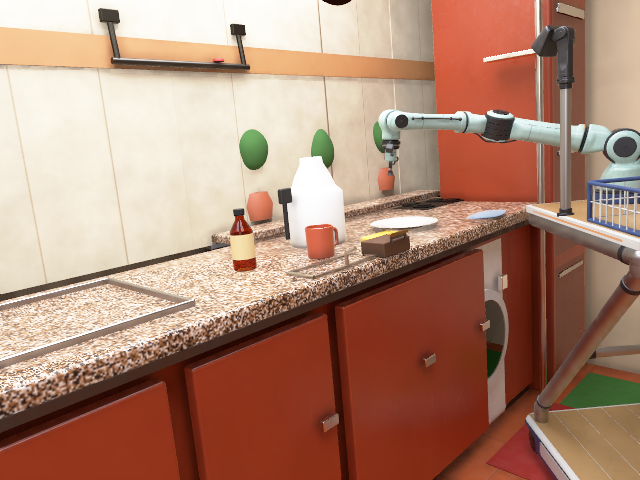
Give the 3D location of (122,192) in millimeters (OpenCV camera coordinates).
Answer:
(-656, -158, 1764)

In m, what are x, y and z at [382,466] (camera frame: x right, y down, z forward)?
(0.192, 0.696, 1.632)

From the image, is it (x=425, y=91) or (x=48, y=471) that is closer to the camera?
(x=48, y=471)

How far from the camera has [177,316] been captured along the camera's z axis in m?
1.17

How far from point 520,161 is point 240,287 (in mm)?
1598

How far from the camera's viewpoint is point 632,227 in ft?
4.47

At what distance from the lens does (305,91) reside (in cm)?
232.4

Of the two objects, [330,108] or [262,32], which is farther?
[330,108]

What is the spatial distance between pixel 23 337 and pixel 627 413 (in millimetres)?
2073

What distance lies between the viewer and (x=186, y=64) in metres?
1.86

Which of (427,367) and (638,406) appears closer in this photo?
(427,367)

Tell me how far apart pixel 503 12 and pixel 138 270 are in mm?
1880

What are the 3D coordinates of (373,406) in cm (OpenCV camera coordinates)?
(15.9, 49.5, 158.0)

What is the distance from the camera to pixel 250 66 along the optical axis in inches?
82.50

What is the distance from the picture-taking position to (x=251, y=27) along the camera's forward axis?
209.6 centimetres

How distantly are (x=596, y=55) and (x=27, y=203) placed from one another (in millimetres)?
2489

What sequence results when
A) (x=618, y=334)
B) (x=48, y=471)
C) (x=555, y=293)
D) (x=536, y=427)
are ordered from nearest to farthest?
1. (x=48, y=471)
2. (x=536, y=427)
3. (x=555, y=293)
4. (x=618, y=334)

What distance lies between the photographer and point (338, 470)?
148.4 centimetres

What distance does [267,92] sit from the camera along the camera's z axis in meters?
2.17

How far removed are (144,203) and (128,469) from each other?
1.00 meters

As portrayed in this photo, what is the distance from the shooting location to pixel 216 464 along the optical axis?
1.18 meters

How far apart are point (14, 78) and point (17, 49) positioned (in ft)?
0.27

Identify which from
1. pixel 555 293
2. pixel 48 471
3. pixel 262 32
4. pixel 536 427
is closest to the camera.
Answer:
pixel 48 471
